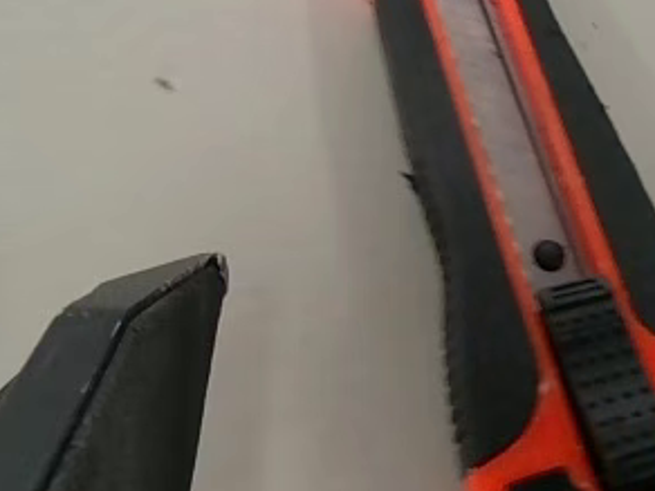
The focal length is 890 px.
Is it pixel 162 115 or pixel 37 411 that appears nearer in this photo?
pixel 37 411

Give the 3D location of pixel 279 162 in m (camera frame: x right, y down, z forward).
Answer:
(-0.008, -0.014, 0.150)

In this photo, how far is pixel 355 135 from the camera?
15.2 cm

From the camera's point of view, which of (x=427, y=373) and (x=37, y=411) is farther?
(x=427, y=373)

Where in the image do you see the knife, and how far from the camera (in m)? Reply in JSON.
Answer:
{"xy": [543, 375], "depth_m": 0.121}

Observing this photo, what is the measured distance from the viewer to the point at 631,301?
125 mm

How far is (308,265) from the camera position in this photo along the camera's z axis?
0.142 m

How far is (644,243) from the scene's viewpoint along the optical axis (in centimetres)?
12.9

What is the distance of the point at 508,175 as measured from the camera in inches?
5.39

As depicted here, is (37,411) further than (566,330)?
No

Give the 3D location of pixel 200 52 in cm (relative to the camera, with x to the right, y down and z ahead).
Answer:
(-2.2, -3.4, 16.1)

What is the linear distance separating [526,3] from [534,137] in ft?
0.086

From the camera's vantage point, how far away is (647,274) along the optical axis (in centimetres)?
12.7

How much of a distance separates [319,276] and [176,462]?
0.186 feet

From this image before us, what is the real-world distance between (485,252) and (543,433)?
2.8 centimetres

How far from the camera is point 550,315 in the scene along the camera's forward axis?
0.124 metres

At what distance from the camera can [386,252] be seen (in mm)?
142

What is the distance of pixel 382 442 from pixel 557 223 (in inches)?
1.65
